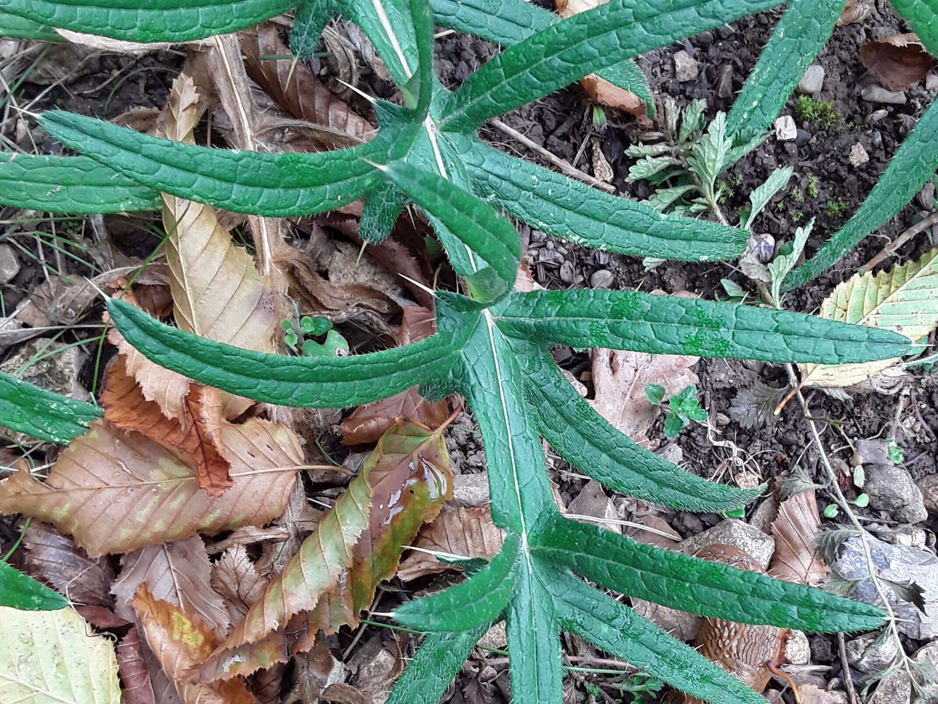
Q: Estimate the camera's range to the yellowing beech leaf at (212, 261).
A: 35.0 cm
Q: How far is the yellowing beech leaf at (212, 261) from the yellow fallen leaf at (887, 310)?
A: 21.1 cm
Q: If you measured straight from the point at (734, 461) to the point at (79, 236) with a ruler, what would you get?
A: 21.3 cm
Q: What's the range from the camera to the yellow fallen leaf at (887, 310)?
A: 38.5 cm
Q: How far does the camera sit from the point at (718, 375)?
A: 38.6 cm
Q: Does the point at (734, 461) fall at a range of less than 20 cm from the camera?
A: no
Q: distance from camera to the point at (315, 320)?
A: 36.1 cm
